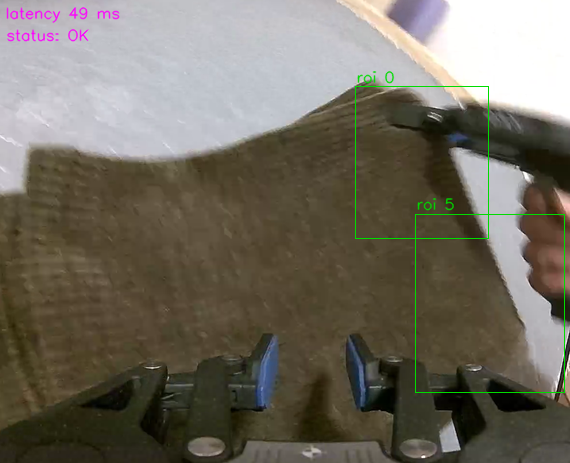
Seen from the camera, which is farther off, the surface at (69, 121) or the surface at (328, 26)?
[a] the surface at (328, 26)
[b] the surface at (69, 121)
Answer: a
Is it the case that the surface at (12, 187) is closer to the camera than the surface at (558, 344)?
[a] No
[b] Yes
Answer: b
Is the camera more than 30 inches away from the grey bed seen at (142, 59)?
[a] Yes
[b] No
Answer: b
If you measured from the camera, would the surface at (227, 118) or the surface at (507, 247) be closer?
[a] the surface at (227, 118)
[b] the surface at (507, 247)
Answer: a
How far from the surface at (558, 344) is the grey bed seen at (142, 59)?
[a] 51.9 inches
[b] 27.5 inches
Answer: b
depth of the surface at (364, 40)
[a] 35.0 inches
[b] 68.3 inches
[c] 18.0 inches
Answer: a
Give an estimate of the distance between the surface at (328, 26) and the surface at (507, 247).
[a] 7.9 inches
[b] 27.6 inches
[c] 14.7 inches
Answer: b
